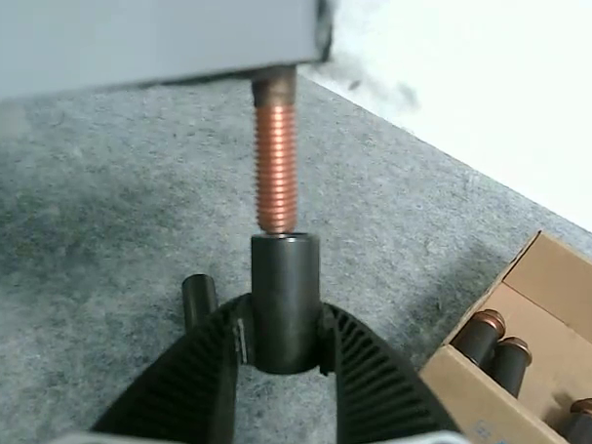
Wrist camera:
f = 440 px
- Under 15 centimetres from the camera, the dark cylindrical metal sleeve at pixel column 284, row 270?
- yes
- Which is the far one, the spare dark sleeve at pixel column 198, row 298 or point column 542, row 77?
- point column 542, row 77
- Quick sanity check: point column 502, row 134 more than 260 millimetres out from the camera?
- yes
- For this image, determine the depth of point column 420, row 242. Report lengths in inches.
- 13 inches
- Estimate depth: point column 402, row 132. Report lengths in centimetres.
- 47 centimetres
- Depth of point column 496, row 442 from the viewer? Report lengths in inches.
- 8 inches
